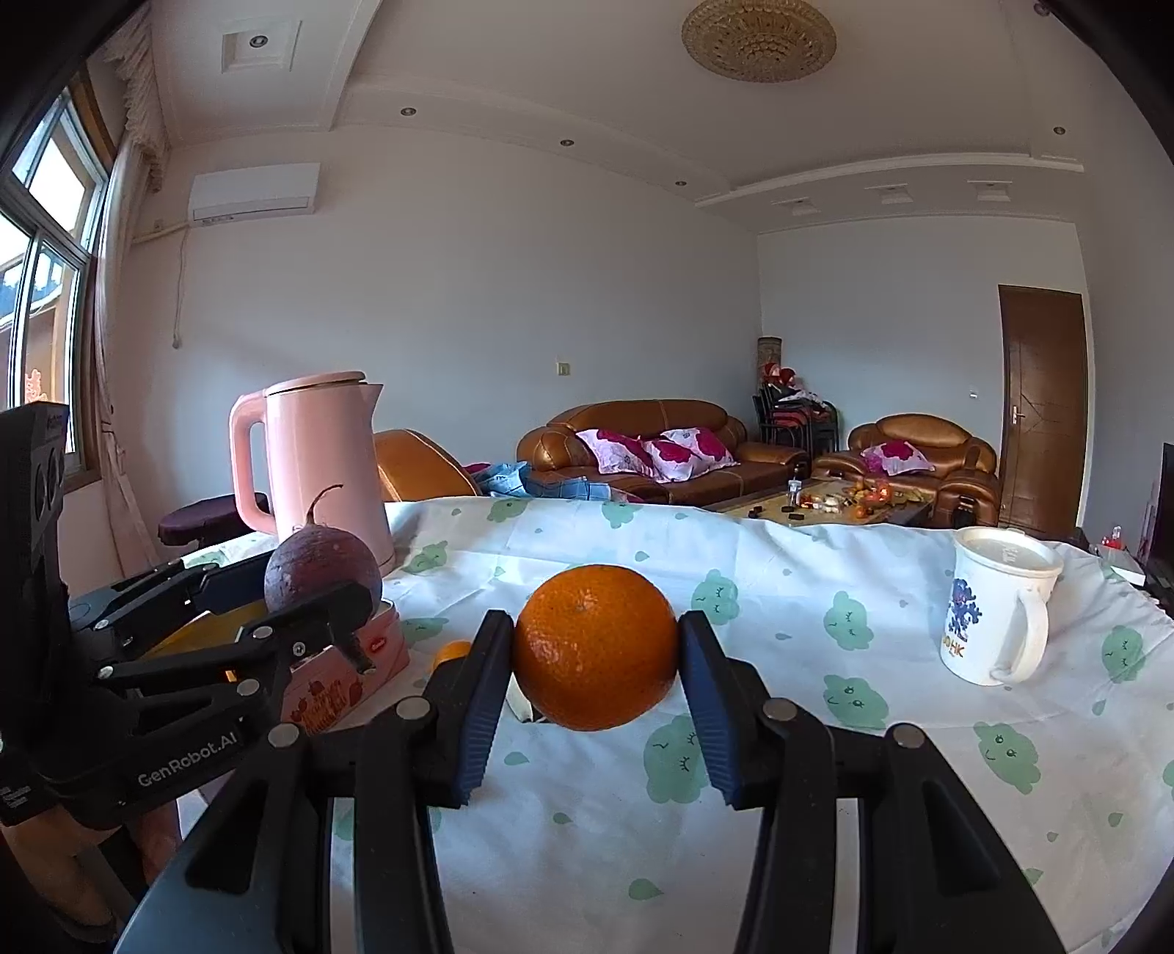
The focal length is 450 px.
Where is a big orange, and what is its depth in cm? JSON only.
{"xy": [596, 630], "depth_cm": 10.6}
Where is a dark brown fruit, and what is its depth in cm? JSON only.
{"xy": [315, 558], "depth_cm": 14.4}
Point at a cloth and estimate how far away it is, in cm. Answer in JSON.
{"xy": [585, 842], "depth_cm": 16.0}
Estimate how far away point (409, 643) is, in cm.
32.6
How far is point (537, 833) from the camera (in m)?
0.166
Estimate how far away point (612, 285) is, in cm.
318.3
